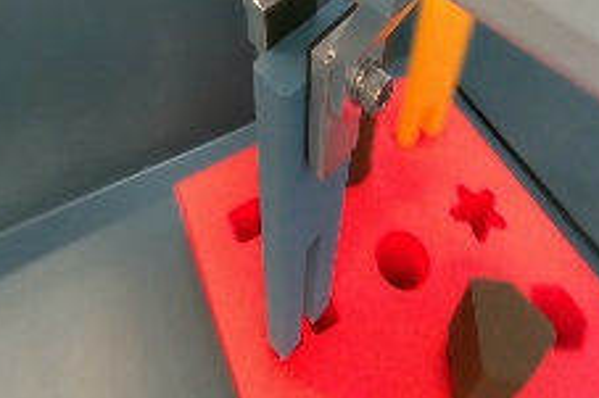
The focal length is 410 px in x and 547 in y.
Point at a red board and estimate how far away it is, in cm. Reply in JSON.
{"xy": [373, 383], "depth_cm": 23.4}
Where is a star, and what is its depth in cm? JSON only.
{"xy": [476, 209], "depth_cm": 30.7}
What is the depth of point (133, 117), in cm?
35.5
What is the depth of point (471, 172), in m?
0.308
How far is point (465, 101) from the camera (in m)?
0.420
